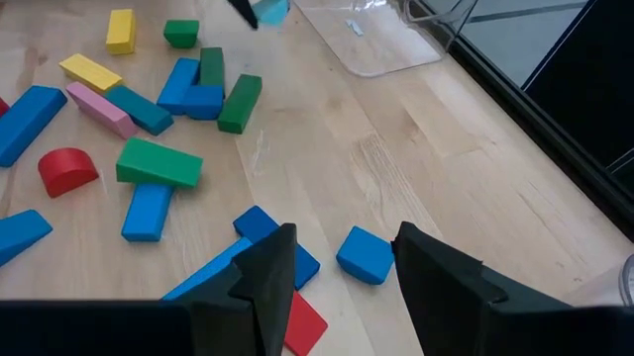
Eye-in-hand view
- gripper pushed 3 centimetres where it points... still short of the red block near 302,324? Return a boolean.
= true
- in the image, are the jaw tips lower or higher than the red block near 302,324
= higher
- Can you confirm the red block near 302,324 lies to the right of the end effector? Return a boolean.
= false
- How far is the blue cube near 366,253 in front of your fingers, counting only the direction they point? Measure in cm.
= 10.6
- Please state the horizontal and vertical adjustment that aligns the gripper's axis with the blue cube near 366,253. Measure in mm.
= 24 right and 77 down
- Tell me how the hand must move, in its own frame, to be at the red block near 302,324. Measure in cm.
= 2.2 left, 11.1 down and 7.2 forward
